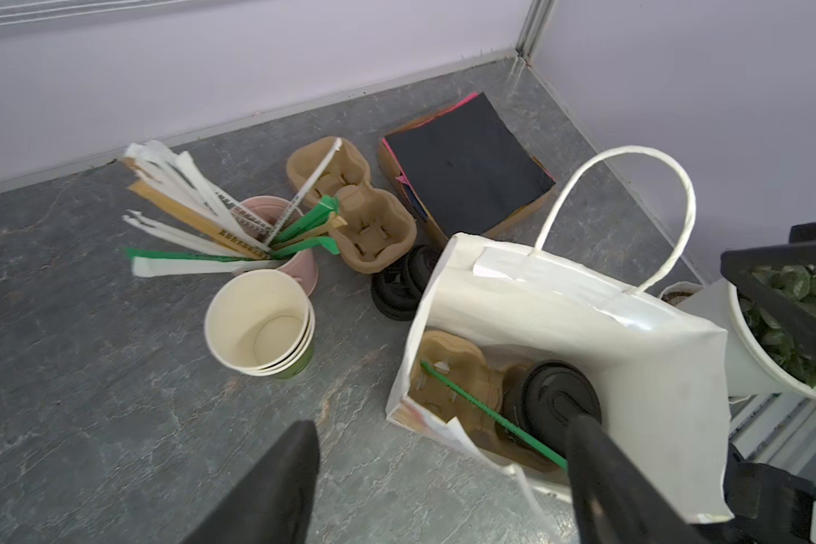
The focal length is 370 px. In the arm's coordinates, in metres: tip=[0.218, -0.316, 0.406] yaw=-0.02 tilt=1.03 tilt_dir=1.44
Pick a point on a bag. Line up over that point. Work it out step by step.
Bag: pixel (507, 295)
Where the gripper would land: (373, 468)
Error right in the picture ≈ 0.098 m
Error up in the picture ≈ 0.118 m
Picture right, in the arm's axes = (cos(yaw), sin(yaw)) = (cos(-0.02), sin(-0.02)) = (1.000, -0.020)
Picture up, in the arm's axes = (-sin(yaw), cos(yaw)) = (0.020, 1.000)
Move = error right · picture right + error up · picture up = 0.098 · (1.000, -0.020) + 0.118 · (0.020, 1.000) = (0.100, 0.116) m
Goal = tip + move = (0.218, -0.316) + (0.100, 0.116) = (0.318, -0.200) m
Distance to move = √(0.100² + 0.116²) = 0.153 m
Lined up to begin with (within 0.02 m)? 0.153 ≥ 0.02, so no
